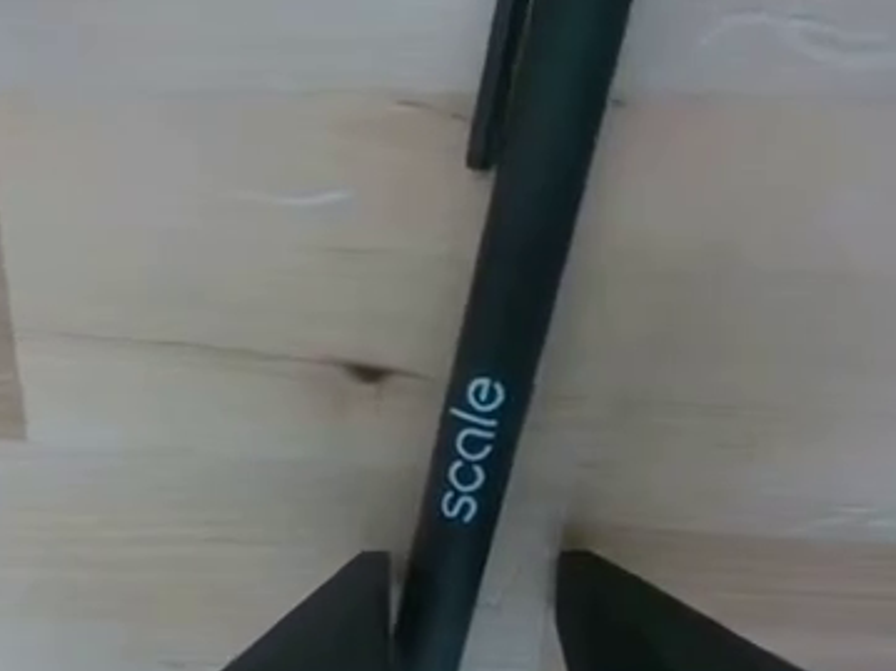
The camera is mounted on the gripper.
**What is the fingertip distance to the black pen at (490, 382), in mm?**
About 34 millimetres.

